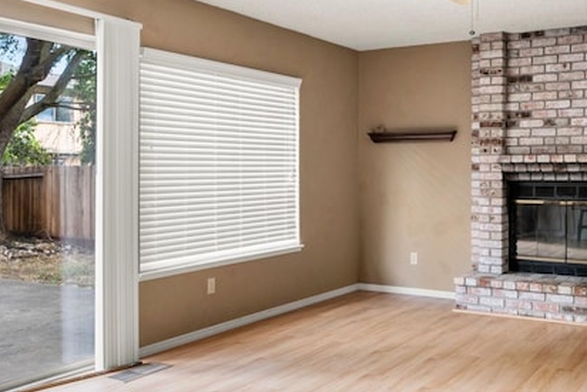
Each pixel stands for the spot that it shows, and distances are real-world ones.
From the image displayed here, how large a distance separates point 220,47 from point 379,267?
9.73ft

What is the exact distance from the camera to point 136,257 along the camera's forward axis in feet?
14.5

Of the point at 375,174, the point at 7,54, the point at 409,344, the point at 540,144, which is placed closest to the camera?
the point at 7,54

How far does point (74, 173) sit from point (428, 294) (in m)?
3.76

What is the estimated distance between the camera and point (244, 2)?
194 inches

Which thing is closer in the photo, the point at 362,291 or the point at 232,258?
the point at 232,258

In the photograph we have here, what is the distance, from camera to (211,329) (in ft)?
16.9

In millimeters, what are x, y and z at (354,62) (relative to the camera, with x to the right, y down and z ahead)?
(640, -1412, 6896)

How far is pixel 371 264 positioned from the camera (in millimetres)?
6948

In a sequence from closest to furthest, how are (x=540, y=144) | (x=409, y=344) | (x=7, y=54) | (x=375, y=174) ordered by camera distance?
(x=7, y=54) < (x=409, y=344) < (x=540, y=144) < (x=375, y=174)

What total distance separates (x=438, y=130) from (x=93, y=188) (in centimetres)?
347

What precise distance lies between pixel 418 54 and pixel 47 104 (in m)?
3.79

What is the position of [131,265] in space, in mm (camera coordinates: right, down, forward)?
(-1041, 450, 4390)

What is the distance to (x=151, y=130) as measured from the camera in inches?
183

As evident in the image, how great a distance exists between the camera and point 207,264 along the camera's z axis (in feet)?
16.5

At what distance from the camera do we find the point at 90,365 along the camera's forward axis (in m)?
4.35

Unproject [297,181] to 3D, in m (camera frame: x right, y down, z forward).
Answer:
(0.04, -0.13, 6.08)

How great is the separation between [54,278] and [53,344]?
0.40m

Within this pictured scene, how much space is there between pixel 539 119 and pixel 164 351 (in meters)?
3.78

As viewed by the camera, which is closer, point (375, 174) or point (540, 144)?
point (540, 144)

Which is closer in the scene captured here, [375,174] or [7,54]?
[7,54]

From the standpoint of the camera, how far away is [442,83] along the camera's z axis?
6.42m

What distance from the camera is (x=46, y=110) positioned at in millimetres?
4075
